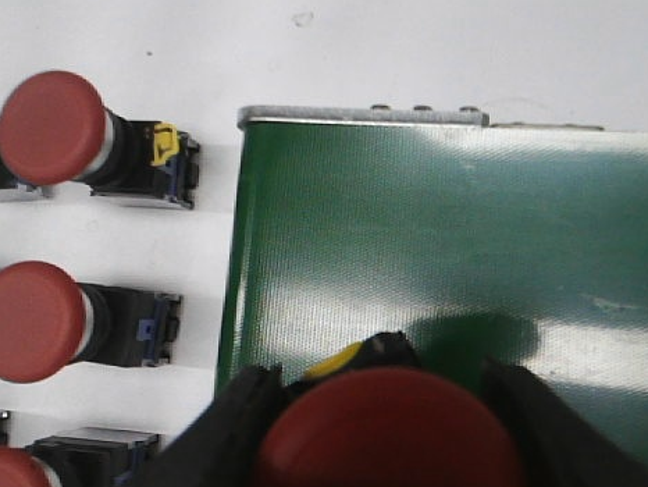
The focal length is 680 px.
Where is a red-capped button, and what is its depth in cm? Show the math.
Position in the image: (29, 316)
Edge pixels: (27, 262), (27, 381)
Span in pixels = 381 − 262 = 119 px
True span ≈ 3.7 cm
Distance = focal length × true span / span in pixels = 680 × 3.7 / 119 = 21.1 cm
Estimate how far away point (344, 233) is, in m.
0.207
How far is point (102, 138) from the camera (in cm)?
22.2
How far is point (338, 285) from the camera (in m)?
0.205
